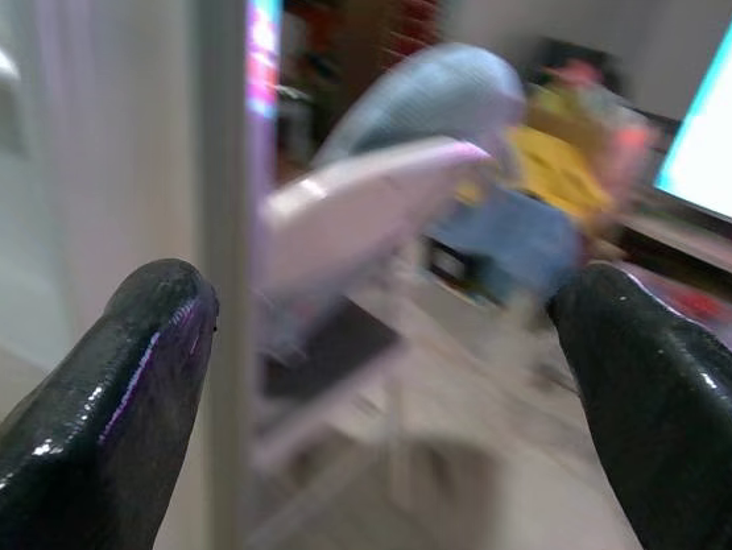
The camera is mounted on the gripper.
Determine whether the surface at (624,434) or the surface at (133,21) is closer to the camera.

The surface at (624,434)

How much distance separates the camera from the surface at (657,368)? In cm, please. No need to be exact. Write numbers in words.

Seven centimetres

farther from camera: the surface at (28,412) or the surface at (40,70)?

The surface at (40,70)

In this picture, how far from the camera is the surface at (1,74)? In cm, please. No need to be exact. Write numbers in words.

Twenty-three centimetres

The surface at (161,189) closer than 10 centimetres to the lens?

No

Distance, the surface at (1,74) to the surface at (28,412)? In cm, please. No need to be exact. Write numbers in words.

Twenty-four centimetres

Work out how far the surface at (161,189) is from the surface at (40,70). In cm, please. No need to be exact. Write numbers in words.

Nine centimetres

